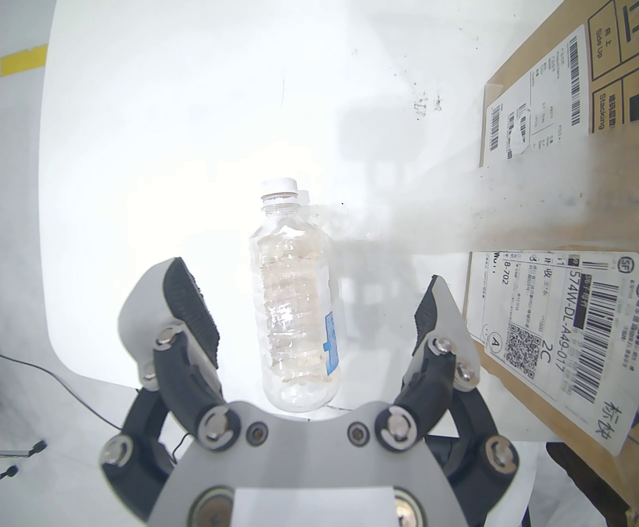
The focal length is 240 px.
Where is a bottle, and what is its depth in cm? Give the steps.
Location: (289, 251)
Edge pixels: (282, 178), (303, 411)
Size in the image = sqrt((303 - 282)^2 + (411 - 178)^2) = 234 px
True size ≈ 17.9 cm
Distance = focal length * true size / size in the image = 240 * 17.9 / 234 = 18.4 cm
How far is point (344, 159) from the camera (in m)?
0.213
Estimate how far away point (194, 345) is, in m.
0.086
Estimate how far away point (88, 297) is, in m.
0.262
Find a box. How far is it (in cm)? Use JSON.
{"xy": [544, 94], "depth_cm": 12.0}
